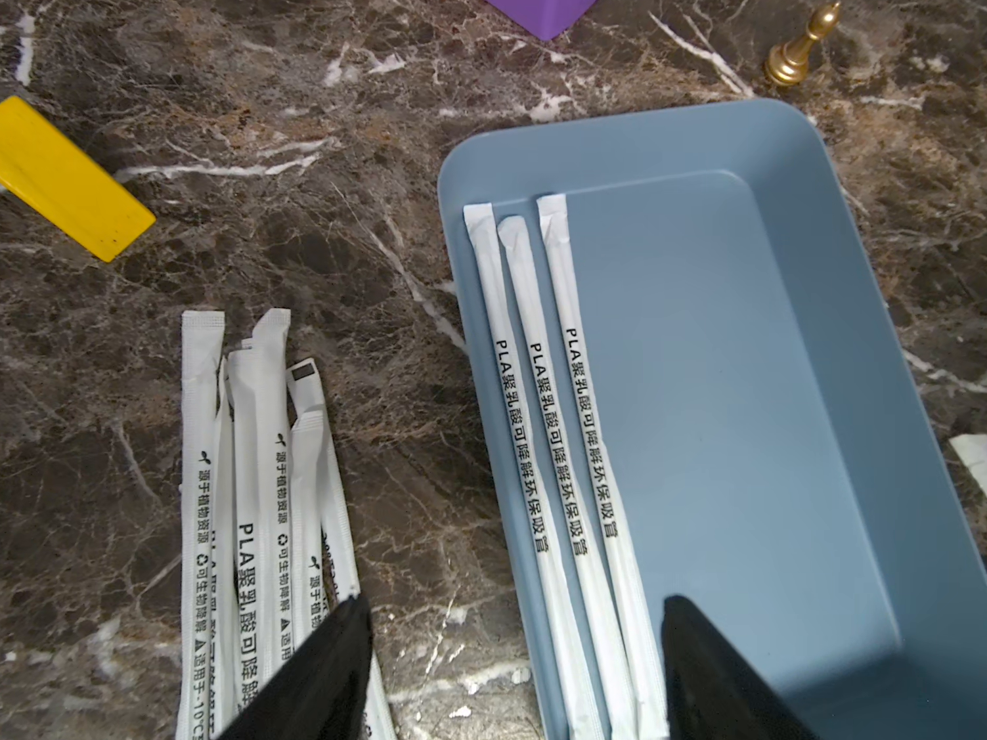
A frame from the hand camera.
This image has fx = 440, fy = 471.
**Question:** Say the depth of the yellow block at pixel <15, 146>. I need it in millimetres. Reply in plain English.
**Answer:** The yellow block at pixel <15, 146> appears at a camera distance of 175 mm.

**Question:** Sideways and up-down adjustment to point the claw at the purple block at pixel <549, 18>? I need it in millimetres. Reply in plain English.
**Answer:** Lining the jaws up with the purple block at pixel <549, 18> requires a translation of 24 mm right and 138 mm up.

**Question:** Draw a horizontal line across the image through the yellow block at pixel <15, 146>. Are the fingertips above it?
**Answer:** No.

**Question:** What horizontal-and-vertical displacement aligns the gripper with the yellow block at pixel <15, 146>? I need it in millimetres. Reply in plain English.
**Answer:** For a straight-on approach to the yellow block at pixel <15, 146>, shift the end effector 195 mm left and 82 mm up.

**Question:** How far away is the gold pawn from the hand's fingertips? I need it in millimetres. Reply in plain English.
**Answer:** Right now, the gold pawn is 319 mm from the gripper tips.

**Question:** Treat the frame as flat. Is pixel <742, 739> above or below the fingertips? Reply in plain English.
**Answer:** In the frame, pixel <742, 739> is below the fingertips.

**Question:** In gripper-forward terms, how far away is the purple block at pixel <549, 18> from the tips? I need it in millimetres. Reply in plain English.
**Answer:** The along-axis distance from the fingertips to the purple block at pixel <549, 18> works out to 234 mm.

